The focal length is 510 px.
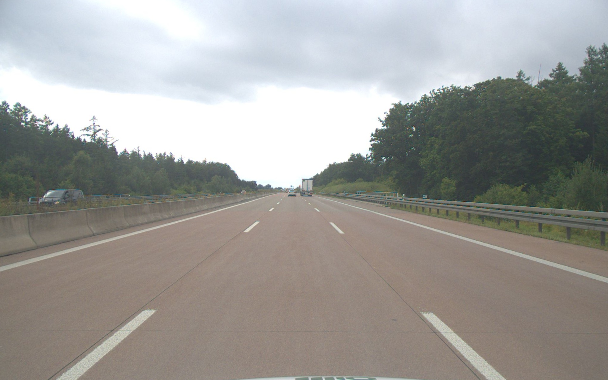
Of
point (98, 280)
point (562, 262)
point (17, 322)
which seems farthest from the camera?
point (562, 262)

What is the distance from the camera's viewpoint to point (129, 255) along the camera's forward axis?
11.7 m

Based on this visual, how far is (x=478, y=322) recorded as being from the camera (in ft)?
19.8

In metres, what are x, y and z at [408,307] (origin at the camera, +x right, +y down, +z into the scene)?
(1.30, 1.51, 6.72)

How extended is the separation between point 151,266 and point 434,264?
19.0ft

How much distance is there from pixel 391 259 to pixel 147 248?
20.6 feet

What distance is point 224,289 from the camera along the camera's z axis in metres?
7.86

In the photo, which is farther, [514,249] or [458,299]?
[514,249]

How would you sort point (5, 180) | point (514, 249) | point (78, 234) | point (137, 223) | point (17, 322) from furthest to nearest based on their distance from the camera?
point (5, 180)
point (137, 223)
point (78, 234)
point (514, 249)
point (17, 322)

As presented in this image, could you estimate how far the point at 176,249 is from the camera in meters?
12.9

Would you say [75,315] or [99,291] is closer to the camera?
[75,315]

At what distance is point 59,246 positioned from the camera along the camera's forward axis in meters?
13.3

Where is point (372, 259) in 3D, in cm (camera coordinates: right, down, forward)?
(142, 154, 1142)

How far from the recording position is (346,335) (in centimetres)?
549

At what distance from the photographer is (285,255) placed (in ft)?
39.5

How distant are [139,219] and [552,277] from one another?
54.0 feet

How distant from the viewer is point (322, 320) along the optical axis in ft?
19.8

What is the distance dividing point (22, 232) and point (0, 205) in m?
0.89

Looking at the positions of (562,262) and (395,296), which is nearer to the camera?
(395,296)

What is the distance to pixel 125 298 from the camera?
284 inches

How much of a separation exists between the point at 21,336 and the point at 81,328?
0.58 m

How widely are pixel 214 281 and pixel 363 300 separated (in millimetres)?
2692

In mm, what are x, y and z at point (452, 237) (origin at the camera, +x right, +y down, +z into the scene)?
(4717, 1600, 16841)
